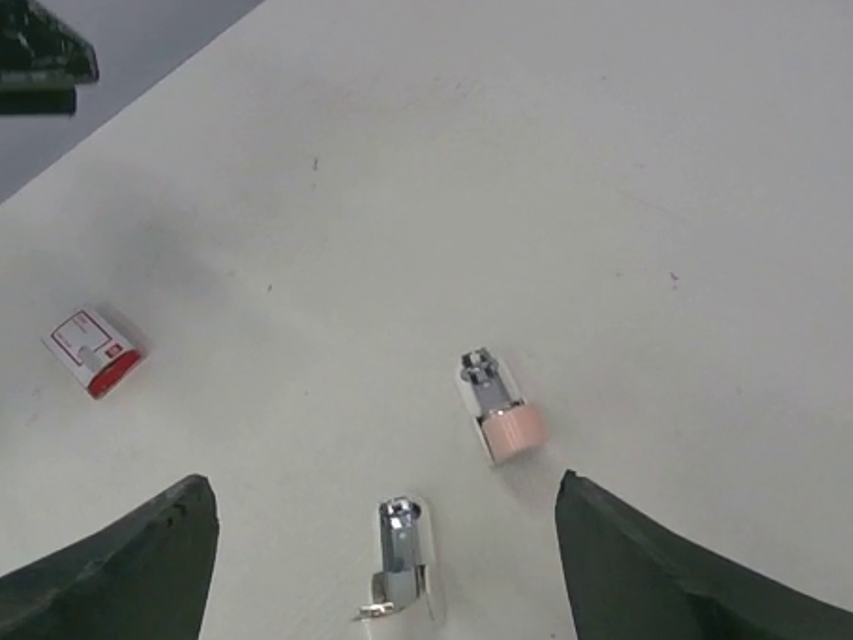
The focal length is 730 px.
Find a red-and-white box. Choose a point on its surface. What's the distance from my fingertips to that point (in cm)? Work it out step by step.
Where the fingertips would meet: pixel (387, 491), depth ≈ 14.9 cm
Red-and-white box: pixel (98, 353), depth ≈ 44.7 cm
Ahead = object depth - fingertip depth = 44.7 - 14.9 = 29.8 cm
Right of the fingertips ≈ -18.1 cm
Down from the fingertips ≈ -4.9 cm
Total distance = sqrt(ahead^2 + right^2 + down^2) = sqrt(29.8^2 + (-18.1)^2 + (-4.9)^2) = 35.2 cm
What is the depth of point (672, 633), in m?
0.090
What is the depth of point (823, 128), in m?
0.400
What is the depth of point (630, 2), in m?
0.506
